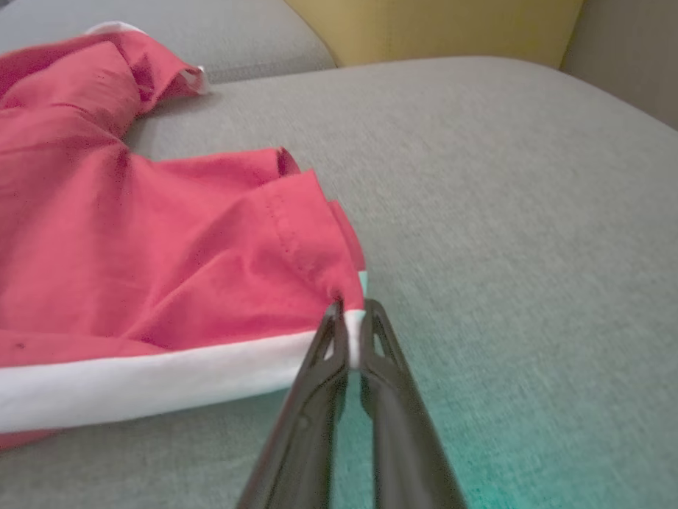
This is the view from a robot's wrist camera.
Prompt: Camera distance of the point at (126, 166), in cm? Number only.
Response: 17.9

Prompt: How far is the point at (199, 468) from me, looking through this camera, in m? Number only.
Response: 0.101

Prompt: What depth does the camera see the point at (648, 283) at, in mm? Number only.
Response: 145

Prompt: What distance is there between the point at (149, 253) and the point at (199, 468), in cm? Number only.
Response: 7.9

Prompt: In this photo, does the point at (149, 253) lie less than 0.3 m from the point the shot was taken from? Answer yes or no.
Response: Yes.

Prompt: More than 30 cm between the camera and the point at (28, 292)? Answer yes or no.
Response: No.

